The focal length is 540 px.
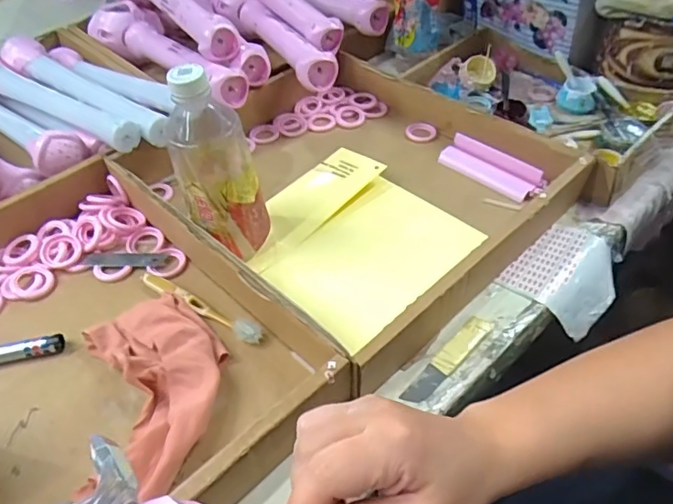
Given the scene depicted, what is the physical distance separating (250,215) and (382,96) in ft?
1.002

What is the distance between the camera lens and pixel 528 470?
0.294 meters

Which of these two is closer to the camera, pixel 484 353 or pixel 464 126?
pixel 484 353

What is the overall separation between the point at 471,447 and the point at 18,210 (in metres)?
0.483

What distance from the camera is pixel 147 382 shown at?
0.415 metres

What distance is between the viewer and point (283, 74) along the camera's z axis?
673mm

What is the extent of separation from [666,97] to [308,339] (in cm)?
54.4

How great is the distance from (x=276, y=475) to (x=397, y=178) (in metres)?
0.347

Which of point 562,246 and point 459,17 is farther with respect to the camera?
point 459,17

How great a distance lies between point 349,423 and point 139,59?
0.663m

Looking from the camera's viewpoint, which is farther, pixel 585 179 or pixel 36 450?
pixel 585 179

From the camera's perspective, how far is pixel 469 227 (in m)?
0.553

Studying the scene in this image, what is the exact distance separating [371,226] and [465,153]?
0.155m

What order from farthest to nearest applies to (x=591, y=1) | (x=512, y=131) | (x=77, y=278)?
(x=591, y=1) → (x=512, y=131) → (x=77, y=278)

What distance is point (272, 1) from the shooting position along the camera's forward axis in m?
0.736

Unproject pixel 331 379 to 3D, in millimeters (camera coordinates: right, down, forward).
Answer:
(-4, 89, 381)

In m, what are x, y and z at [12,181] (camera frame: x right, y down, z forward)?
(-0.330, -0.072, 0.554)

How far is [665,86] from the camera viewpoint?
0.663 m

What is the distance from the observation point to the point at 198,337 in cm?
45.0

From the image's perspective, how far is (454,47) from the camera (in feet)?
2.426

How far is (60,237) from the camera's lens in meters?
0.540

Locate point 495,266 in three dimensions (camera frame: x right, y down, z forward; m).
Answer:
(0.149, 0.013, 0.512)

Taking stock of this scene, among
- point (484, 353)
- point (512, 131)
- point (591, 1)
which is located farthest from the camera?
point (591, 1)
